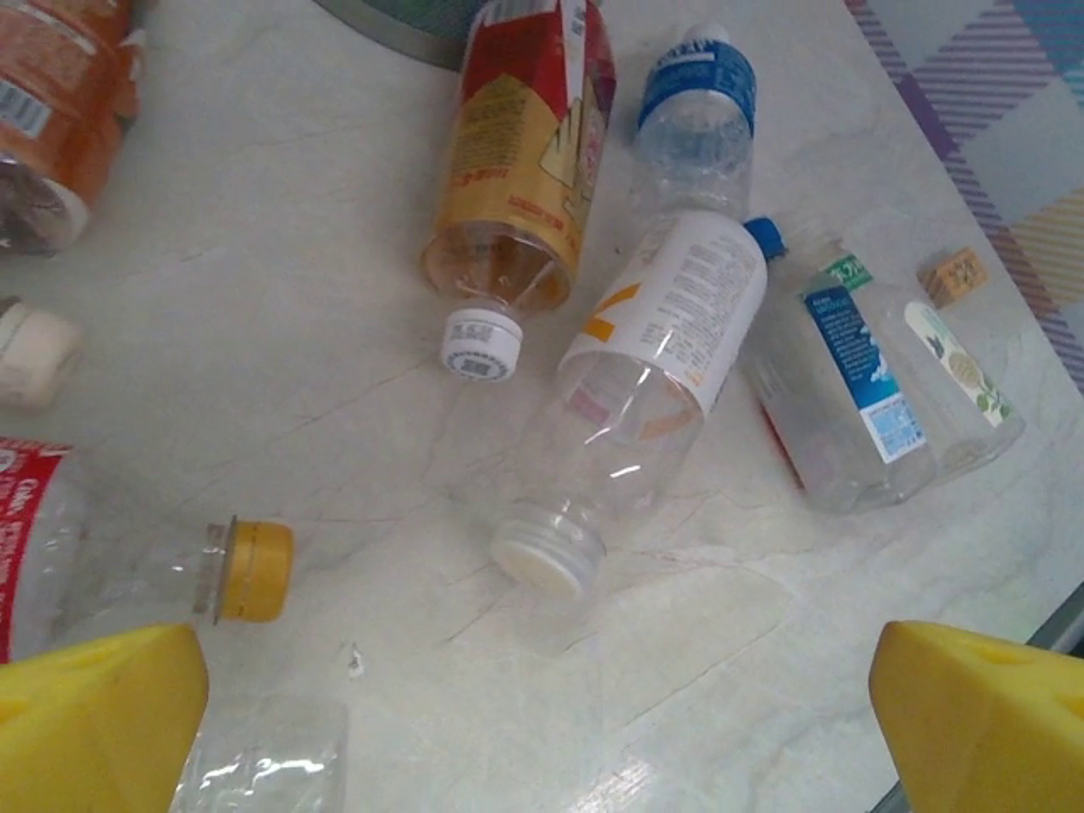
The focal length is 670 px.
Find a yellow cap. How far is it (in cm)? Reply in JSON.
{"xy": [261, 559], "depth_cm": 19.2}
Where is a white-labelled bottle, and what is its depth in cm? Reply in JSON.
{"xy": [603, 447], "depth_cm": 25.2}
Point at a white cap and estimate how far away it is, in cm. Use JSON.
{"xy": [483, 339], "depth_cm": 25.1}
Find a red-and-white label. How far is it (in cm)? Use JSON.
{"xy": [27, 461], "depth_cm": 16.7}
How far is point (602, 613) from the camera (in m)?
0.28
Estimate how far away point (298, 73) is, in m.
0.31
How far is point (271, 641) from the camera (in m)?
0.23
